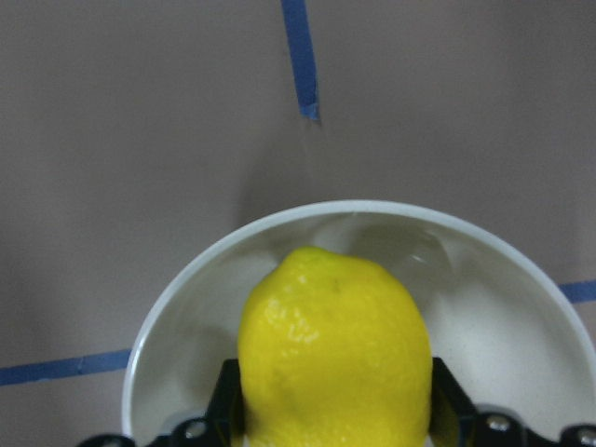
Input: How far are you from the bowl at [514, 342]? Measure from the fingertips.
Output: It measures 75 mm.
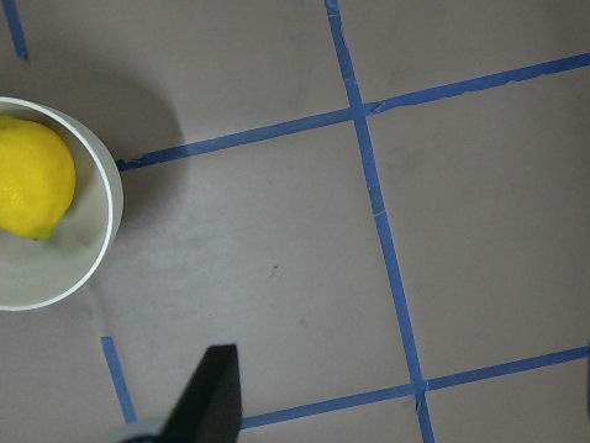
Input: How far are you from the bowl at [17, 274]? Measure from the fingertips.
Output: It measures 390 mm.
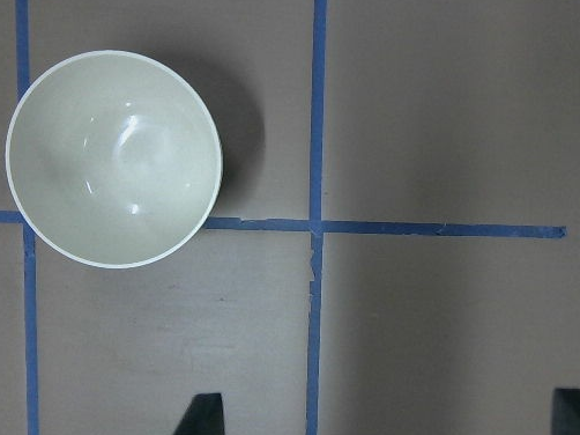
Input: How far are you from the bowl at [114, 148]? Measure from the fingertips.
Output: It measures 361 mm.
